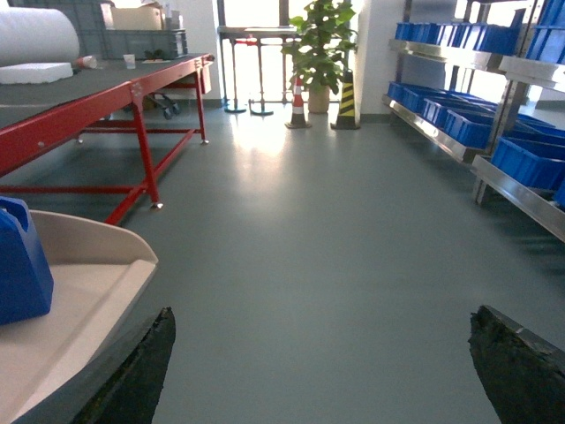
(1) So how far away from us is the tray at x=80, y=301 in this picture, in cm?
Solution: 27.5
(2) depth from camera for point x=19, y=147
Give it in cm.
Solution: 106.9
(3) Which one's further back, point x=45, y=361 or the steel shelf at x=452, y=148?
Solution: steel shelf at x=452, y=148
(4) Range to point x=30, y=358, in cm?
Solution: 26.3
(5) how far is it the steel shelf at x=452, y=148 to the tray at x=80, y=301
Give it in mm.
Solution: 2558
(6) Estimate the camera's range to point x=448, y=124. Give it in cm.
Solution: 253.2
